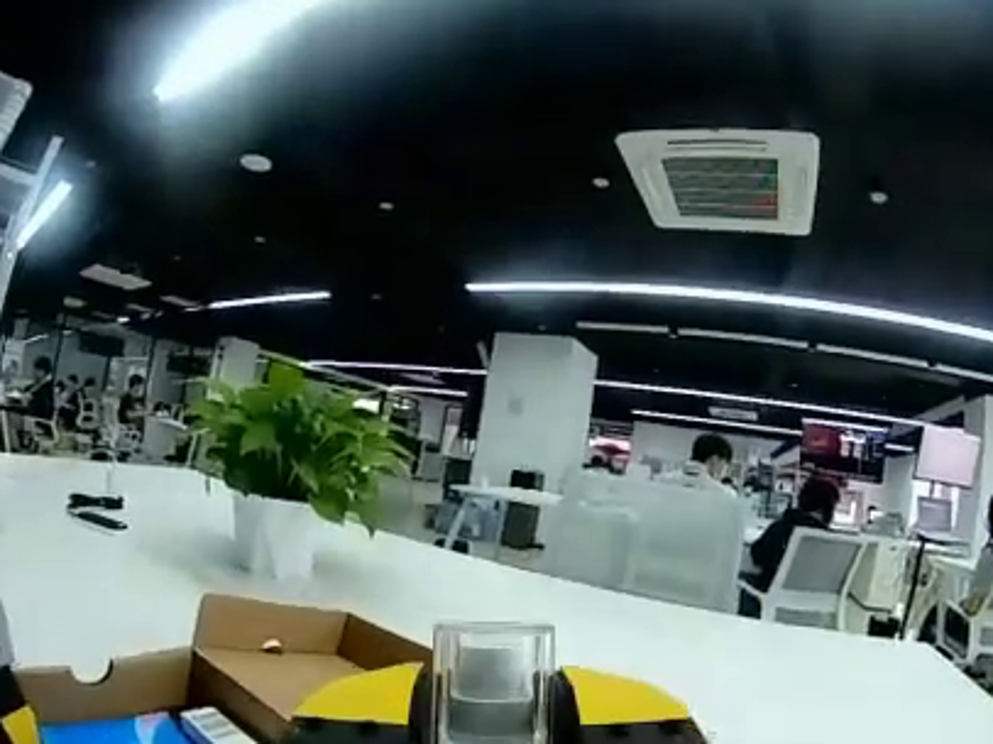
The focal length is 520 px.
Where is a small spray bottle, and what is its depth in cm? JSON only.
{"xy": [490, 737], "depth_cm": 9.7}
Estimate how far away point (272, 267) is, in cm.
443.9
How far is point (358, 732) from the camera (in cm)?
7.6
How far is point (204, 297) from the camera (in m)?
4.859
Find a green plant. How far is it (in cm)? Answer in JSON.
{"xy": [289, 436], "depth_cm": 72.2}
